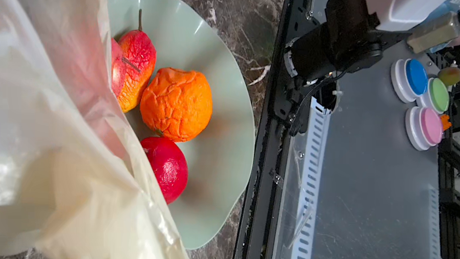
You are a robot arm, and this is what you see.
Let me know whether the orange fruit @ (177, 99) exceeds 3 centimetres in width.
Yep.
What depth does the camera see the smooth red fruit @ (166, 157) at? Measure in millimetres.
I'd estimate 248 millimetres.
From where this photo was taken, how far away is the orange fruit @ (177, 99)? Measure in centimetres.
Close to 25.6 centimetres.
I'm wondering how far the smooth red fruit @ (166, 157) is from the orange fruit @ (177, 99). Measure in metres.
Just about 0.050 metres.
